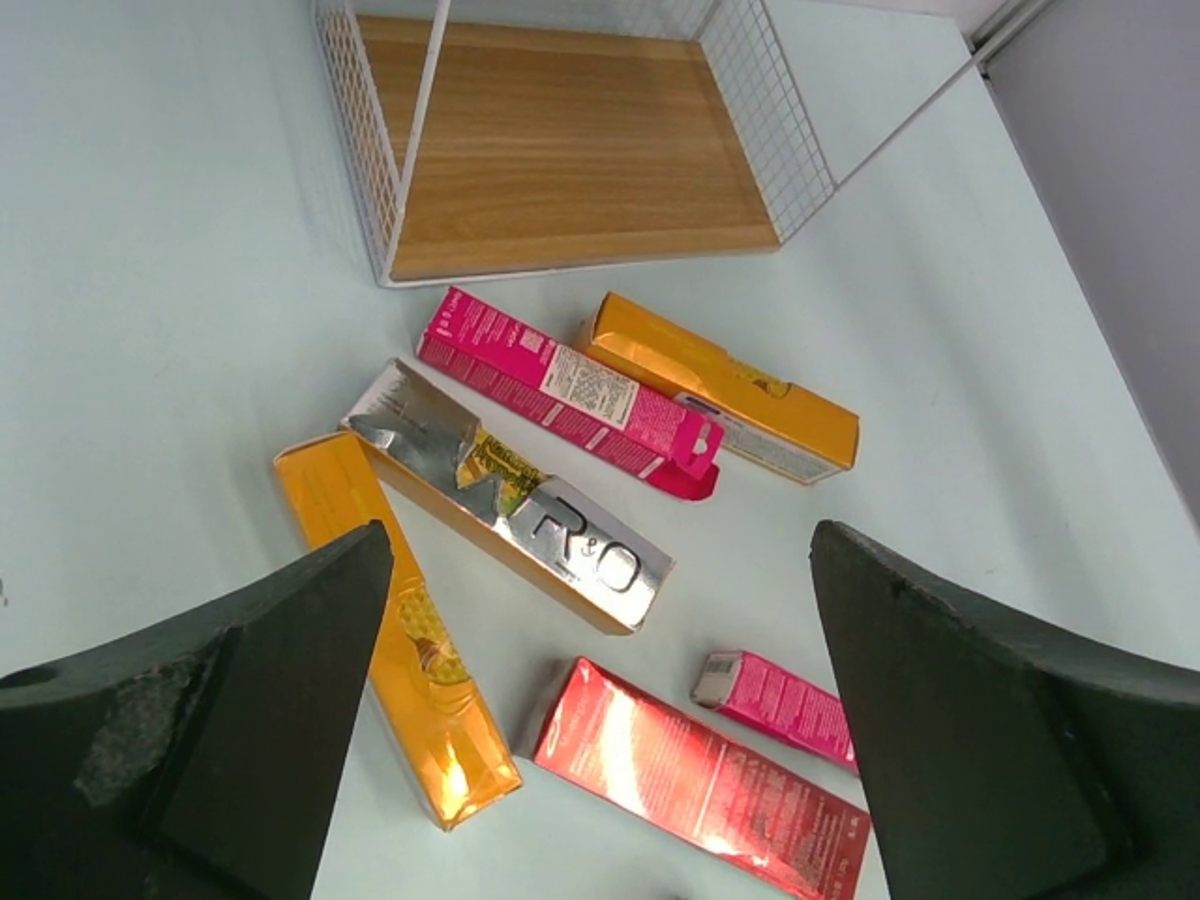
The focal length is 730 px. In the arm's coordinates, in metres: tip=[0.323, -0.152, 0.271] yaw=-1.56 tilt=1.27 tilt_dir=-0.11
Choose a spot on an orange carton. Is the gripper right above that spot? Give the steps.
Orange carton: pixel (398, 657)
Spot straight below the gripper: (433, 650)
Error right in the image ≈ -0.015 m
Error up in the image ≈ -0.004 m
Image right, in the arm's axes = (cos(yaw), sin(yaw)) = (cos(-1.56), sin(-1.56)) = (0.011, -1.000)
Image up, in the arm's axes = (-sin(yaw), cos(yaw)) = (1.000, 0.011)
Move = error right × image right + error up × image up = -0.015 × (0.011, -1.000) + (-0.004) × (1.000, 0.011) = (-0.004, 0.015) m
Target = tip + move = (0.323, -0.152) + (-0.004, 0.015) = (0.319, -0.137) m
Distance to move = √((-0.004)² + 0.015²) = 0.016 m
Lined up (within 0.02 m)? 0.016 < 0.02, so yes
